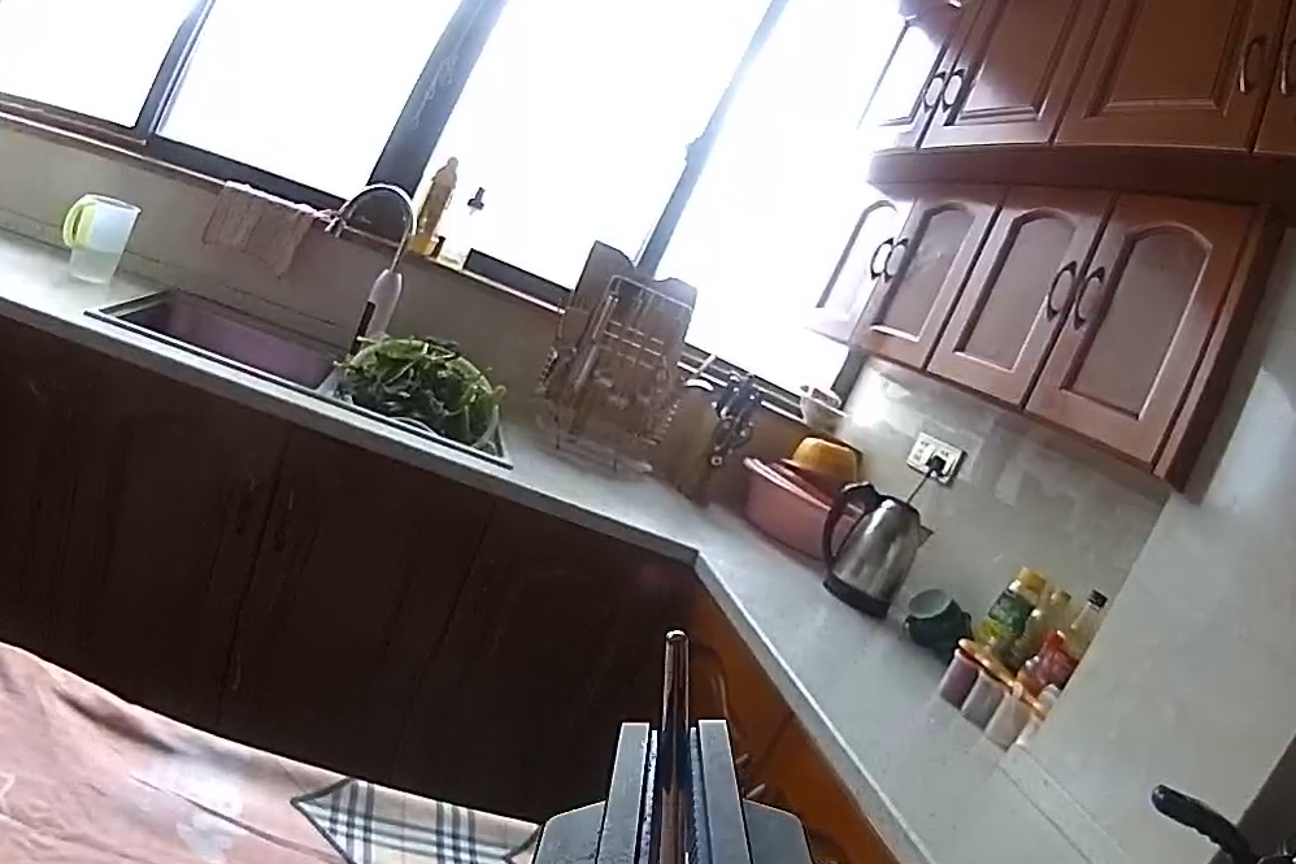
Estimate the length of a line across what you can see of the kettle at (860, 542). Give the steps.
Real span ≈ 19.5 cm
Edge pixels: (824, 522), (908, 569)
Apparent span = √((908 - 824)² + (569 - 522)²) = 96 px
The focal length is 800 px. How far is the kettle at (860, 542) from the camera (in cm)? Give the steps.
Distance from the camera = focal length · real span / apparent span = 800 · 19.5 / 96 = 162.5 cm
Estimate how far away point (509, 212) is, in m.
1.823
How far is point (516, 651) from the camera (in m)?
1.393
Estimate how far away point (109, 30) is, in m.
1.344
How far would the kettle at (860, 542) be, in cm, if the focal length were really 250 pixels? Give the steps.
Distance from the camera = focal length · real span / apparent span = 250 · 19.5 / 96 = 50.8 cm
